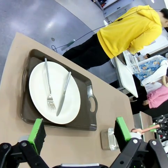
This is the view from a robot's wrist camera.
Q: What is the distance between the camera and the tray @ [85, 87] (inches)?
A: 26.8 inches.
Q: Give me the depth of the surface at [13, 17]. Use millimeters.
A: Maybe 1349 millimeters.
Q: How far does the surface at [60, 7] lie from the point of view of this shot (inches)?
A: Close to 96.6 inches.
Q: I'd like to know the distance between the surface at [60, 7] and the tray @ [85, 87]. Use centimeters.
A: My estimate is 252.9 centimeters.
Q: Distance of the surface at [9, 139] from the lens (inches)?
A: Roughly 11.3 inches.
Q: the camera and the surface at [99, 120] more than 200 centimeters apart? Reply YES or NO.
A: NO
